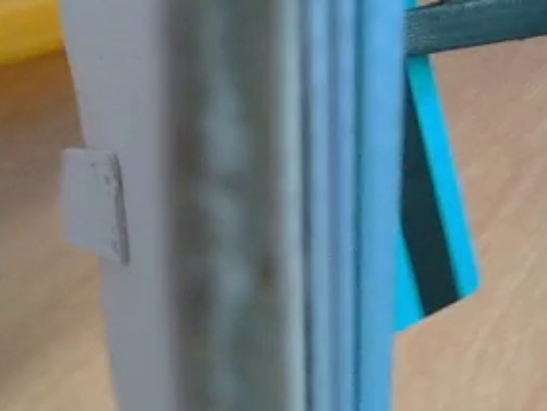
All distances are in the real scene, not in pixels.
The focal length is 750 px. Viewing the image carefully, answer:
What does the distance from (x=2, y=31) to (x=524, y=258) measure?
315 millimetres

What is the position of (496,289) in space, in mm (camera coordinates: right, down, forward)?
(128, 48, 425)

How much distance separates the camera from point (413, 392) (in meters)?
0.372

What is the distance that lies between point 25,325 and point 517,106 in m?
0.359

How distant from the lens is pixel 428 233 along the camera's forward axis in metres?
0.160

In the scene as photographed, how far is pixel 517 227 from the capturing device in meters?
0.457

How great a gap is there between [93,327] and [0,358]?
41mm

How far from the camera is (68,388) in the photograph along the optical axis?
1.078 ft

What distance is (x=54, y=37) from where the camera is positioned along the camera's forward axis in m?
0.399

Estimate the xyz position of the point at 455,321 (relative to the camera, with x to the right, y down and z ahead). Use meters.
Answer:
(0.100, 0.063, 0.404)

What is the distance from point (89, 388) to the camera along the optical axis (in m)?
0.331

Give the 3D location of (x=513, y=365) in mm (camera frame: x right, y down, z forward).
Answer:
(130, 87, 398)

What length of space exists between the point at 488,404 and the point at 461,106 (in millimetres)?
212

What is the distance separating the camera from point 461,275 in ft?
0.542

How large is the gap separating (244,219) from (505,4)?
0.121 meters

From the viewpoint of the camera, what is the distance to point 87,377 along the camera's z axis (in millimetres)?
334

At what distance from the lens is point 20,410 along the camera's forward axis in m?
0.318
